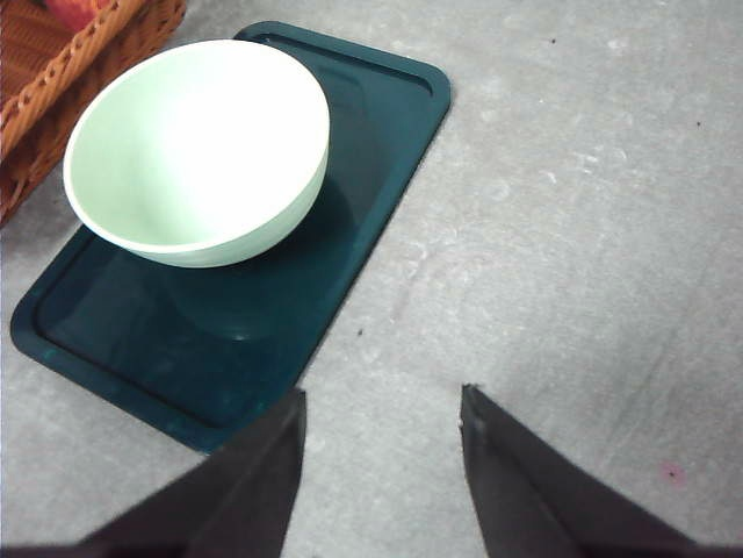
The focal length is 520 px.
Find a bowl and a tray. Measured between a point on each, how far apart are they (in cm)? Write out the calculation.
Bowl: pixel (197, 151), depth ≈ 31.3 cm
Tray: pixel (372, 140), depth ≈ 32.8 cm
Offset in the image plane ≈ 10.4 cm
Depth offset = 32.8 - 31.3 = 1.5 cm
Distance = sqrt(offset in the image plane^2 + depth offset^2) = sqrt(10.4^2 + 1.5^2) = 10.5 cm
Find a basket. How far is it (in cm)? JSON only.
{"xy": [70, 58], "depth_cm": 29.8}
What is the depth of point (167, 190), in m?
0.305
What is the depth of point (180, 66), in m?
0.293
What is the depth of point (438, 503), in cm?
23.9
